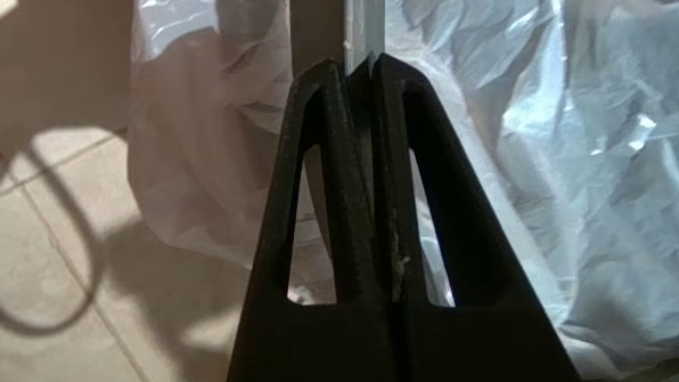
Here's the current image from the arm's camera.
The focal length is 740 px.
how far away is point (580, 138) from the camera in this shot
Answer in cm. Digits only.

23.8

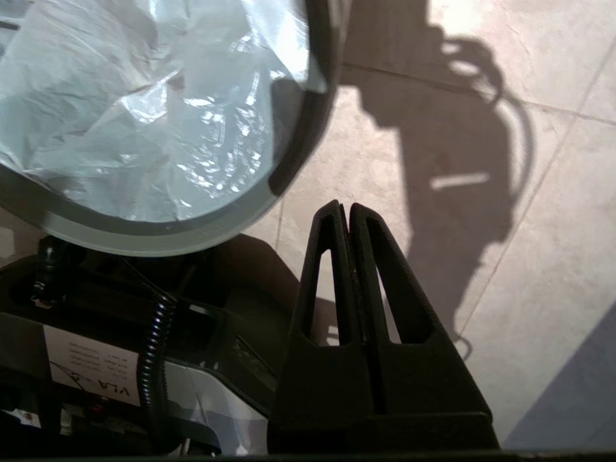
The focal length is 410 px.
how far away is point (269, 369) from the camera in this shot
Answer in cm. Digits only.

45.5

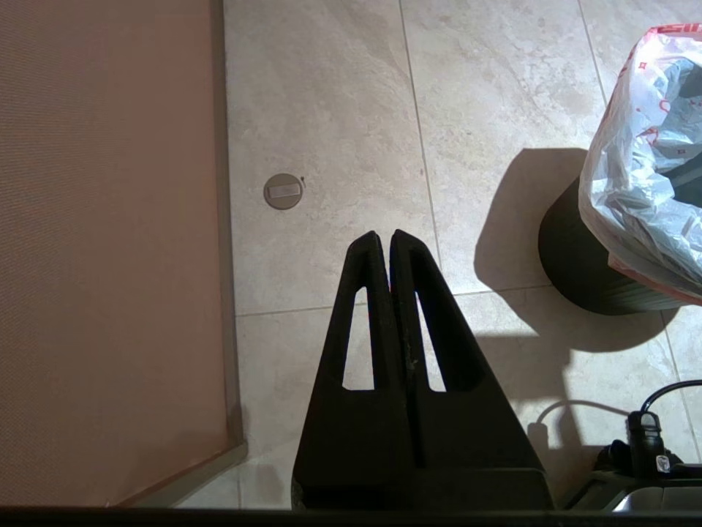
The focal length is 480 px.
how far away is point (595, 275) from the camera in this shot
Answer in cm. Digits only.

59.1

